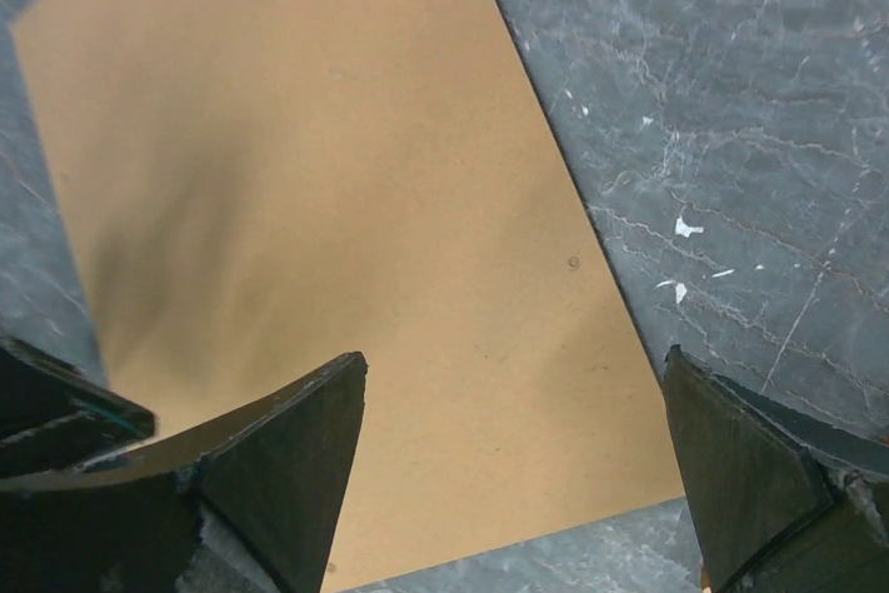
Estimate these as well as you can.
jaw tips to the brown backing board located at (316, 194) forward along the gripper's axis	13.4 centimeters
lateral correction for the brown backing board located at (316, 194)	left
